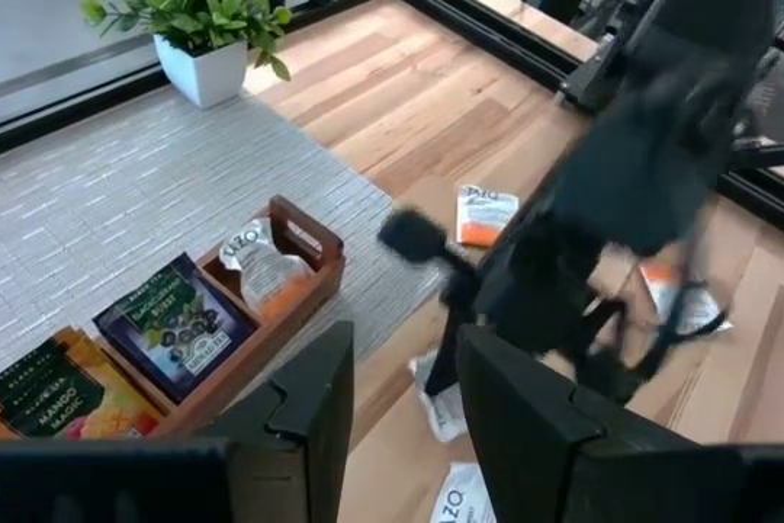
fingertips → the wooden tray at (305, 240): 285 mm
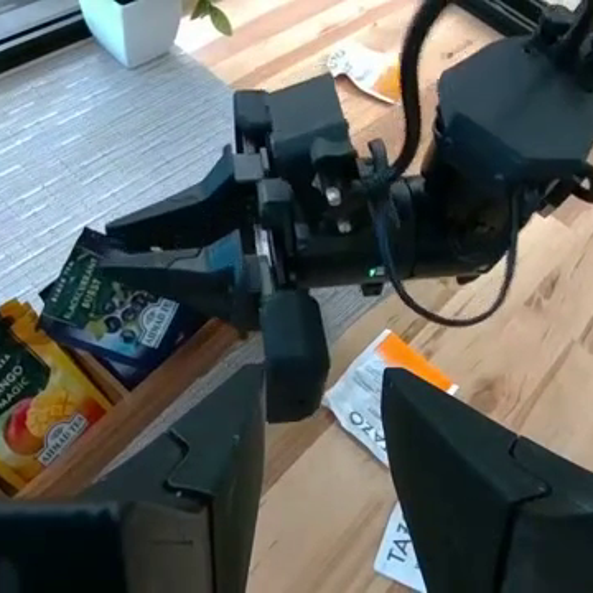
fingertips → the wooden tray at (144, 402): 217 mm
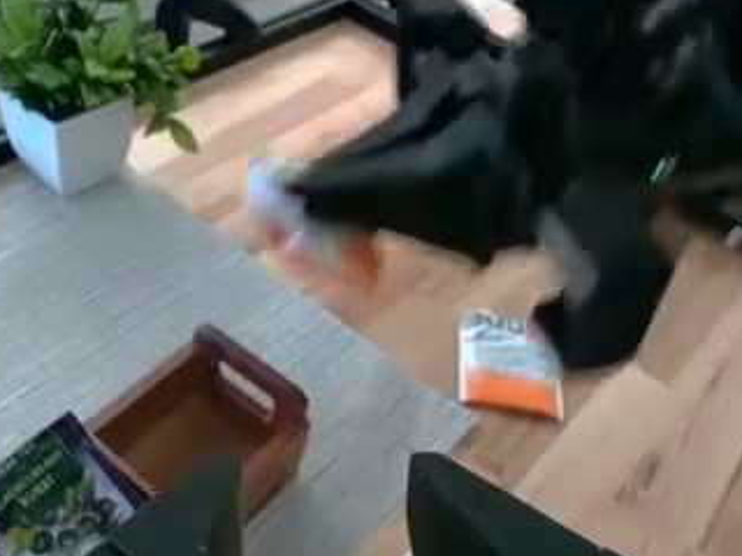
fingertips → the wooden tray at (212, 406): 304 mm
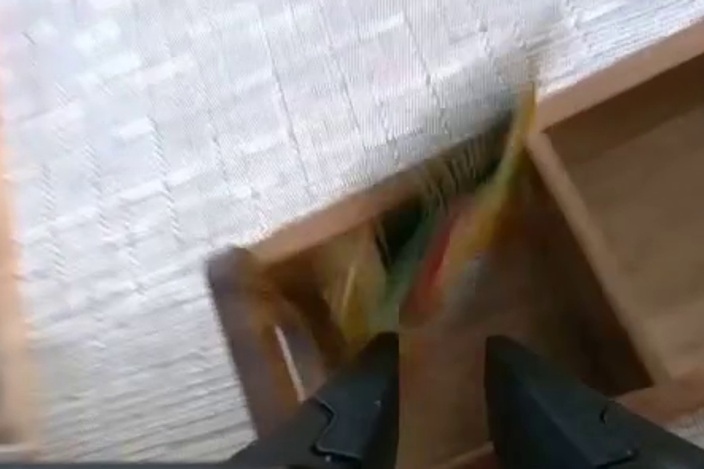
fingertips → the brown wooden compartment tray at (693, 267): 92 mm
